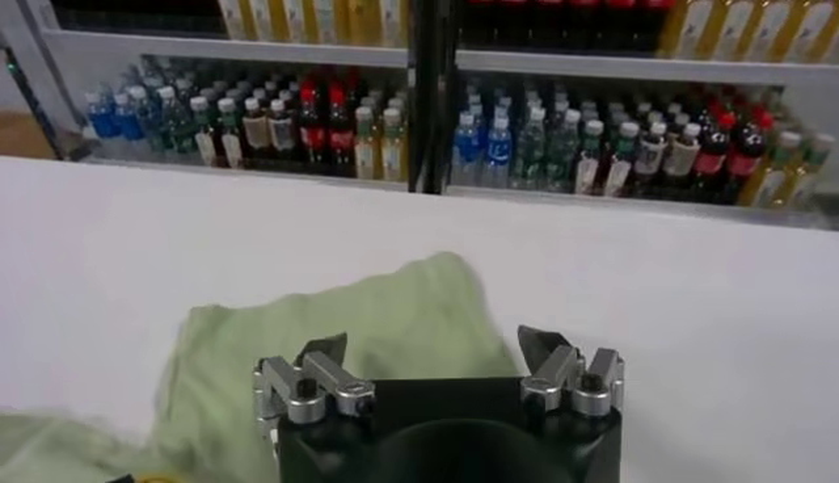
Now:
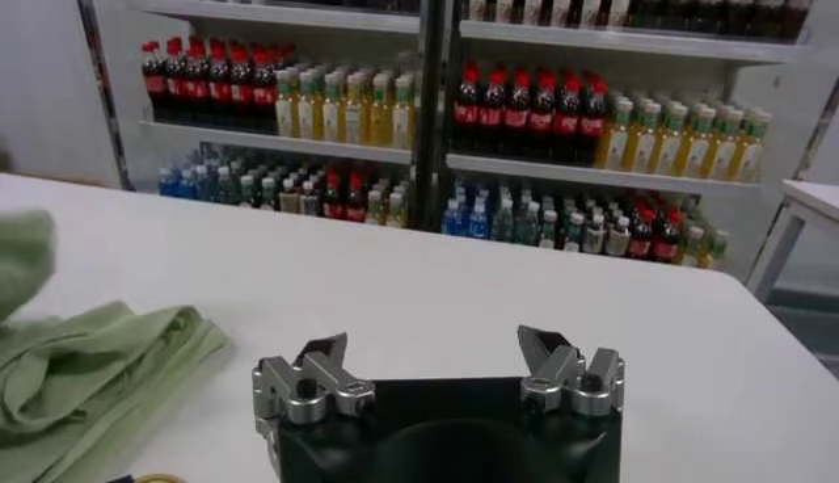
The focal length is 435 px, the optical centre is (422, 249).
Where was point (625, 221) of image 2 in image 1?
[694, 129]
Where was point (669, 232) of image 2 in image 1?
[752, 141]
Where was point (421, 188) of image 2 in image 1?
[423, 98]
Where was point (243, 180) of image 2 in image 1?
[194, 104]
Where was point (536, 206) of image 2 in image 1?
[576, 116]
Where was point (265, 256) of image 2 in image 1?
[133, 282]
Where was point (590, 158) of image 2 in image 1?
[654, 43]
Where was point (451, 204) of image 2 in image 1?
[464, 118]
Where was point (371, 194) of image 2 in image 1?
[360, 112]
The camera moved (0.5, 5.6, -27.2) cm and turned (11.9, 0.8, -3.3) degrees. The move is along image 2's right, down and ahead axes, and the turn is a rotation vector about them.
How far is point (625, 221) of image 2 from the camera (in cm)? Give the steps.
Match in image 1: (694, 129)
Lens distortion: small
Corrected for the turn = (694, 129) rotated by (-11.9, -0.8, 3.3) degrees = (681, 238)
Shift in x = 681 - 625 = 56 px
Pixels from centre = 681 - 422 = 259 px
Depth = (focal length · move right - pixels from centre · move ahead) / shift = (435 · 0.5 - 259 · (-27.2)) / 56 = (217.5 - (-7044.8)) / 56 = 7262.3 / 56 = 129.7 cm
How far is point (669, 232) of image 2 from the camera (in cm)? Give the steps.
Match in image 1: (752, 141)
Lens distortion: small
Corrected for the turn = (752, 141) rotated by (-11.9, -0.8, 3.3) degrees = (738, 252)
Shift in x = 738 - 669 = 69 px
Pixels from centre = 738 - 422 = 316 px
Depth = (focal length · move right - pixels from centre · move ahead) / shift = (435 · 0.5 - 316 · (-27.2)) / 69 = (217.5 - (-8595.2)) / 69 = 8812.7 / 69 = 127.7 cm
